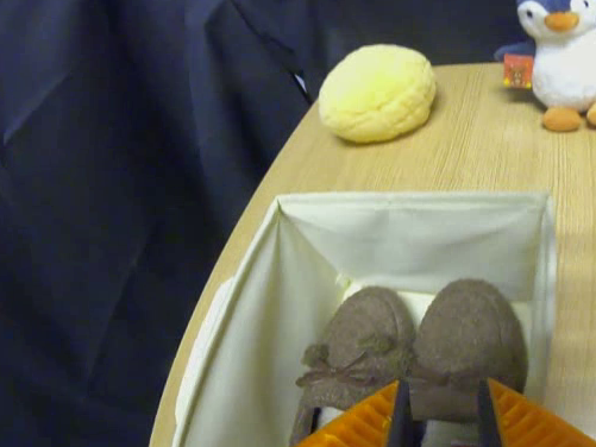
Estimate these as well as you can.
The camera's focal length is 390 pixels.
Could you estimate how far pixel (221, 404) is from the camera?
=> 9.7in
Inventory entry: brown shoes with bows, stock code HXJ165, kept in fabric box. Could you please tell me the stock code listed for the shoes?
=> HXJ165
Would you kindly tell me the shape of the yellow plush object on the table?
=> Rounded, like a bun
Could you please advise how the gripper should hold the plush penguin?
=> Gently, around its soft body
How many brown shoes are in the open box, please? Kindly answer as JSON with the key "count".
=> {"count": 2}
